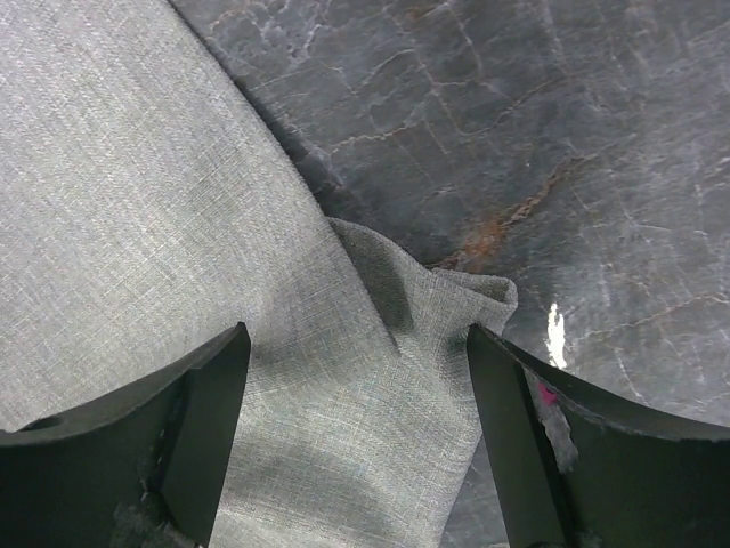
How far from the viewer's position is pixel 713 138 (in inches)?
4.88

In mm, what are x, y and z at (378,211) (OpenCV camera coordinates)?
(5, -22, 155)

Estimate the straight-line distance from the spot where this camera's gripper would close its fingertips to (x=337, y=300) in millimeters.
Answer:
14

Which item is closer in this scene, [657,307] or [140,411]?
[140,411]

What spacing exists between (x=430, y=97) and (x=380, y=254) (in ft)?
0.167

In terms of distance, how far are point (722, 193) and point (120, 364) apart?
0.245 meters

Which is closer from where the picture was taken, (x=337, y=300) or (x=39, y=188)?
(x=337, y=300)

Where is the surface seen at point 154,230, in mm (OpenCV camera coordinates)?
(-84, -18, 179)

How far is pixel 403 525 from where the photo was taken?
18.0 cm

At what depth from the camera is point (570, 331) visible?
0.504 feet

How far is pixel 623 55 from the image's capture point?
0.400 feet

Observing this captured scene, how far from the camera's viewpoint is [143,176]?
17.1 cm

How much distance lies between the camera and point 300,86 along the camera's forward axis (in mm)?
146

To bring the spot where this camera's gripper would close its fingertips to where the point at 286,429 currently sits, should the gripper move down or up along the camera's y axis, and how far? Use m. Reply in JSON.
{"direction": "down", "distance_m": 0.040}

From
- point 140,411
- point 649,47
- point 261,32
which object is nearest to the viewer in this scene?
point 140,411

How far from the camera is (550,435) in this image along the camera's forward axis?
3.38 inches

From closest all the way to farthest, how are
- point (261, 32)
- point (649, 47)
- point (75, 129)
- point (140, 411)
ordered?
point (140, 411) → point (649, 47) → point (261, 32) → point (75, 129)

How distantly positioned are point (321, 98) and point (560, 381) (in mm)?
110

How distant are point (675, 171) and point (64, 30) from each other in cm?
20.8

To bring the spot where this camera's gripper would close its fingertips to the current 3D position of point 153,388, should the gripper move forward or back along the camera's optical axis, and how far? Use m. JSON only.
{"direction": "back", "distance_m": 0.056}

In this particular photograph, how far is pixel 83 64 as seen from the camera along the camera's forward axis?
0.161 m

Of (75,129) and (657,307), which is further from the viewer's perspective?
(75,129)

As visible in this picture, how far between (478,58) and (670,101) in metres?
0.054

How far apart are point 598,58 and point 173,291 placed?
17.3cm

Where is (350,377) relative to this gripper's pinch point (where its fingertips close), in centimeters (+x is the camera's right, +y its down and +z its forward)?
(-0.2, 1.6, 1.2)

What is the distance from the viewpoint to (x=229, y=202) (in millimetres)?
165

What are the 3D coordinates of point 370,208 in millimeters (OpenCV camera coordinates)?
(3, -23, 155)
